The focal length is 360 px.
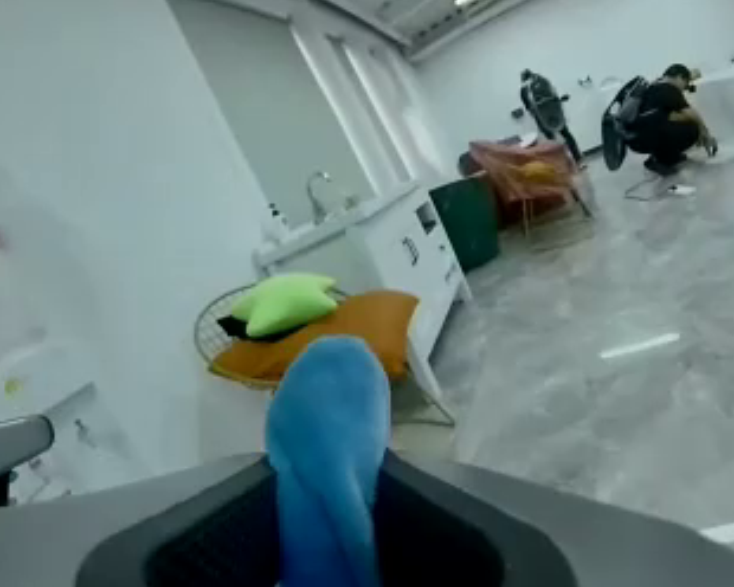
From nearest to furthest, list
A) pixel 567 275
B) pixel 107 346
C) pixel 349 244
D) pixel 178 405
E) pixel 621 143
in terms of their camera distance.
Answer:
pixel 107 346, pixel 178 405, pixel 349 244, pixel 567 275, pixel 621 143

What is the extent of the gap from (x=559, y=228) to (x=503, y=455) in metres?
2.068

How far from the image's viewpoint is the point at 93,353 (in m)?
0.797

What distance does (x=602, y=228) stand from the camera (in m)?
2.075

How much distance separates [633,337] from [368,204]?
102.1 cm

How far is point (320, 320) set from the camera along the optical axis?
904 millimetres

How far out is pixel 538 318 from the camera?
1.527 meters

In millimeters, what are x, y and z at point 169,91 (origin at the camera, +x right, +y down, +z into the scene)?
(-796, -829, 1204)

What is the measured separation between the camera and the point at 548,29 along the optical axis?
3.429 metres

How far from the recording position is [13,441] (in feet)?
0.470

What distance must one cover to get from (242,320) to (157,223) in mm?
455

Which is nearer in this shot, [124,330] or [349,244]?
[124,330]

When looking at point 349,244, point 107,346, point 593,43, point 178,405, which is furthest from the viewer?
point 593,43

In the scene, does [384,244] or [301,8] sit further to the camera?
[301,8]

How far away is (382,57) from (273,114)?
2648 mm

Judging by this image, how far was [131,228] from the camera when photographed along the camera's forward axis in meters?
0.975

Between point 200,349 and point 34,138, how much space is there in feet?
2.761

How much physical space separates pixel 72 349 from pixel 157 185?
739mm

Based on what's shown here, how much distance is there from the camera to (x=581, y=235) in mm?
2164

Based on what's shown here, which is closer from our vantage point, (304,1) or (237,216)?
(237,216)

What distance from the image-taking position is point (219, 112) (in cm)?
141.1

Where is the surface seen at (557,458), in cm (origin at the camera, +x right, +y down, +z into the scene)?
(49.6, 42.5, 84.0)

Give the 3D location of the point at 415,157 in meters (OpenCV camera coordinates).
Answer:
(0.536, -1.453, 3.682)
